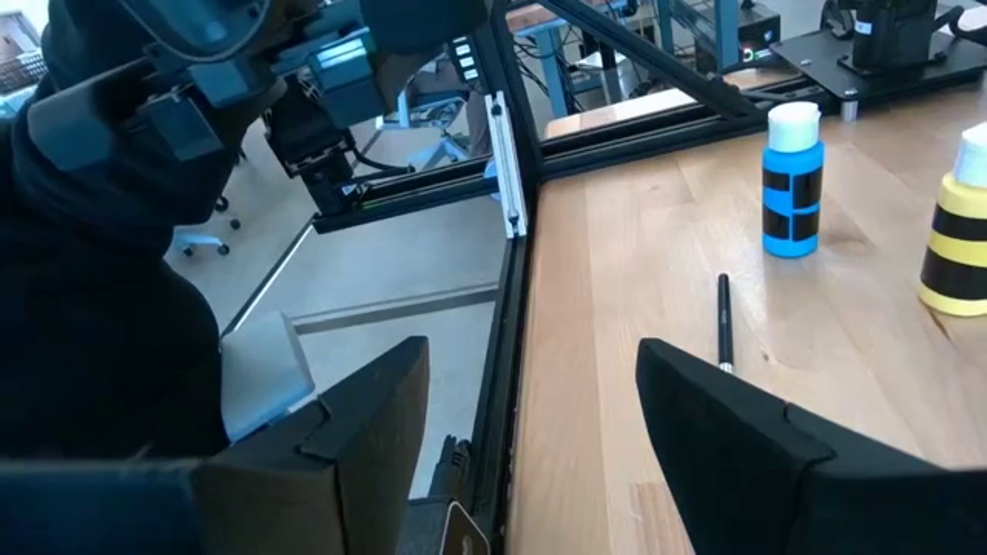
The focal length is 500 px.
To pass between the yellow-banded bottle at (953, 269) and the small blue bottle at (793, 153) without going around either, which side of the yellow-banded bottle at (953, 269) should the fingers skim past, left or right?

Left

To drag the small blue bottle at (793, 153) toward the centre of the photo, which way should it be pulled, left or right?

Left

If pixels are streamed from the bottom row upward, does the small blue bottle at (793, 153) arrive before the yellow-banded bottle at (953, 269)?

No

